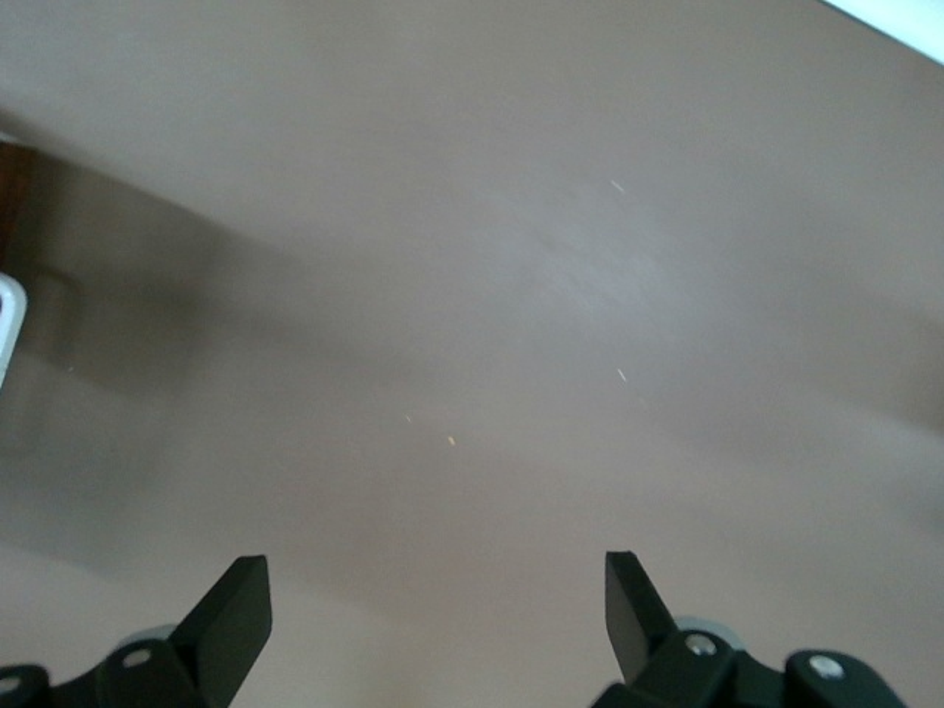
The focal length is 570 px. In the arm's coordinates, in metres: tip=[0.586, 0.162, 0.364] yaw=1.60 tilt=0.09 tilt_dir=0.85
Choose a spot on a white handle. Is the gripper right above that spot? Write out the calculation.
White handle: pixel (11, 291)
Where the gripper would land: (433, 350)
Error right in the image ≈ -0.268 m
Error up in the image ≈ 0.068 m
Image right, in the arm's axes = (cos(yaw), sin(yaw)) = (cos(1.60), sin(1.60)) = (-0.029, 1.000)
Image up, in the arm's axes = (-sin(yaw), cos(yaw)) = (-1.000, -0.029)
Move = error right × image right + error up × image up = -0.268 × (-0.029, 1.000) + 0.068 × (-1.000, -0.029) = (-0.060, -0.270) m
Target = tip + move = (0.586, 0.162) + (-0.060, -0.270) = (0.526, -0.108) m
Distance to move = √((-0.060)² + (-0.270)²) = 0.277 m
Lined up (within 0.02 m)? 0.277 ≥ 0.02, so no
